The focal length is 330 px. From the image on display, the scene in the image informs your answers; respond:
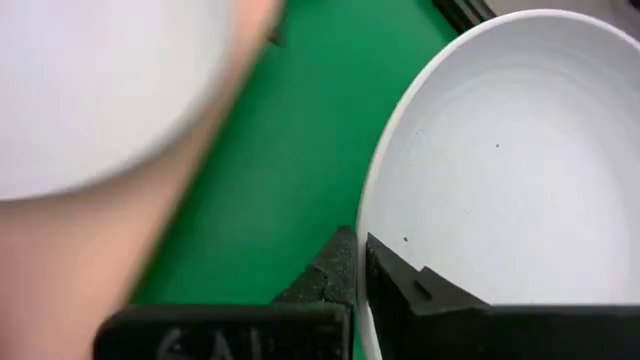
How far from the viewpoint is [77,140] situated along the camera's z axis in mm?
165

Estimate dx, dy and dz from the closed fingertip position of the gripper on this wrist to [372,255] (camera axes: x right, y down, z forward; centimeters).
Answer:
(0.3, 0.0, -2.5)

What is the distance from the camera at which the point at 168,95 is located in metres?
0.17

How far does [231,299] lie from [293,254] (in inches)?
1.88

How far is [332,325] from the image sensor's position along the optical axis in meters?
0.04

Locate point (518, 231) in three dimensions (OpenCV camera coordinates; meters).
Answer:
(0.089, 0.022, 0.146)

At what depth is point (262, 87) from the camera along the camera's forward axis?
242 millimetres

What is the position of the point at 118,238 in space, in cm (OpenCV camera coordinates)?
(-10.3, 2.9, 16.3)

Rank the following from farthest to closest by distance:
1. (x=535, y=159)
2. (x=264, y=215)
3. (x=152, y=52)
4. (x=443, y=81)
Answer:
(x=264, y=215), (x=152, y=52), (x=535, y=159), (x=443, y=81)

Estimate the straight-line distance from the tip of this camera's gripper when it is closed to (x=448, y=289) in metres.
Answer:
0.05

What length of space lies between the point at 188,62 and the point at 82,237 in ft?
0.35

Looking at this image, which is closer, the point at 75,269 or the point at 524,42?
the point at 524,42

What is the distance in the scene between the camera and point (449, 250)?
5.30 inches

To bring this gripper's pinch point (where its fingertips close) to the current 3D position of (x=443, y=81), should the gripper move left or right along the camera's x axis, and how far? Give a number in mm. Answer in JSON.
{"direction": "right", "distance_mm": 36}

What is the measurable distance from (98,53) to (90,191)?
0.08m

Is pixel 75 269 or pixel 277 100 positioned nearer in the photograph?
pixel 75 269

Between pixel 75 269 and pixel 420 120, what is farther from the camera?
pixel 75 269

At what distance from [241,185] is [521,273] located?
168 mm

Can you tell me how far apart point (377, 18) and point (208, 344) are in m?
0.30

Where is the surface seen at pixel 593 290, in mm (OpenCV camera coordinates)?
(130, 52, 153)

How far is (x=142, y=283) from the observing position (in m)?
0.20

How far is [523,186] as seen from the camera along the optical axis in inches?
5.78

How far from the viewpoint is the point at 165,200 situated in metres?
0.17

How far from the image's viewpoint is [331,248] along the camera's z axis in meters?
0.09

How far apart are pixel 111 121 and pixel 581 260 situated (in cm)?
24.8

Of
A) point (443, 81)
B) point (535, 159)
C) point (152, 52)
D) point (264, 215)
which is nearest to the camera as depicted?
point (443, 81)

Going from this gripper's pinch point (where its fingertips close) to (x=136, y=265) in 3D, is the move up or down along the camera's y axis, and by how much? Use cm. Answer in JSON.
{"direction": "down", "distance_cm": 2.4}
